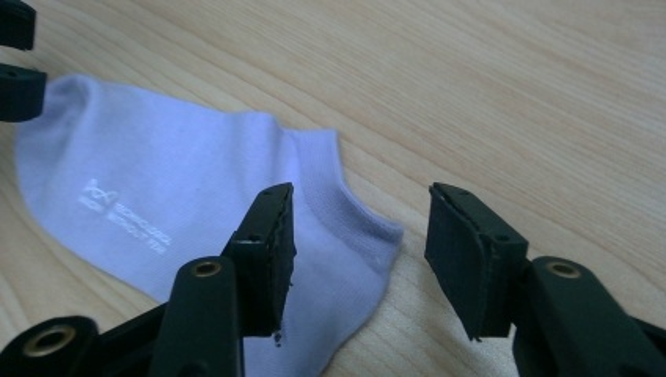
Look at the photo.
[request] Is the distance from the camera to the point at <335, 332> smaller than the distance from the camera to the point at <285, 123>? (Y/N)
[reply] Y
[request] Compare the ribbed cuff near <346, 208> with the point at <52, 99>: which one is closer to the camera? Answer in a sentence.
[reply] Of the two, the ribbed cuff near <346, 208> and the point at <52, 99>, the one nearest the camera is the ribbed cuff near <346, 208>.
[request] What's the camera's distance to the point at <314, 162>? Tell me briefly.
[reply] The camera depth at the point at <314, 162> is 13.5 cm.
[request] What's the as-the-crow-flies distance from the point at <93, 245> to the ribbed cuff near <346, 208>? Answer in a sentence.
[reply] The segment joining the point at <93, 245> and the ribbed cuff near <346, 208> has a length of 9.9 cm.
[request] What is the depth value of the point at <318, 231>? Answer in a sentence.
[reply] Judging by eye, the point at <318, 231> is 12.4 cm from the camera.
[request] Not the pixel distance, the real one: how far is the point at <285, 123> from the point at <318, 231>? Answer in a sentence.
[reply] In the real scene, the point at <285, 123> and the point at <318, 231> are separated by 5.8 cm, point to point.
